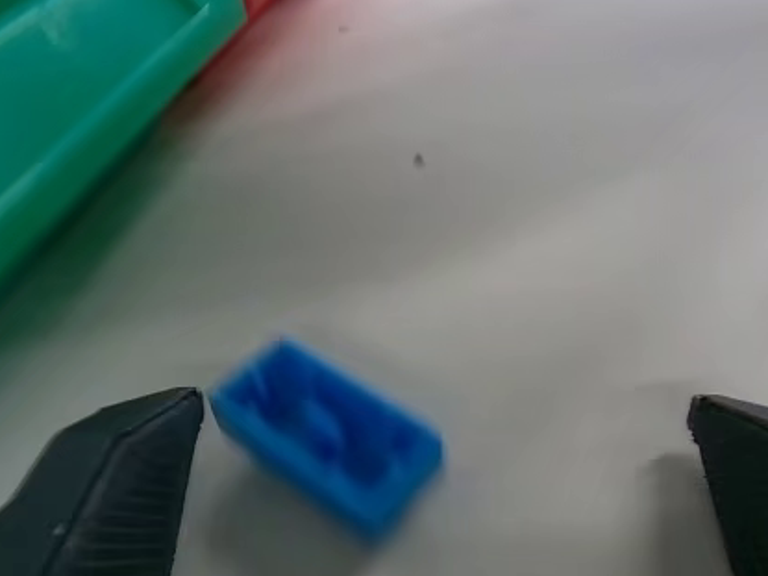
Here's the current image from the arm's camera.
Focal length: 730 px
Any idea how wide the block is? A rough figure will do. Tell me briefly.
17 millimetres wide.
Depth of the block from the viewer? A rough figure will do. Tell me briefly.
I'd say 104 millimetres.
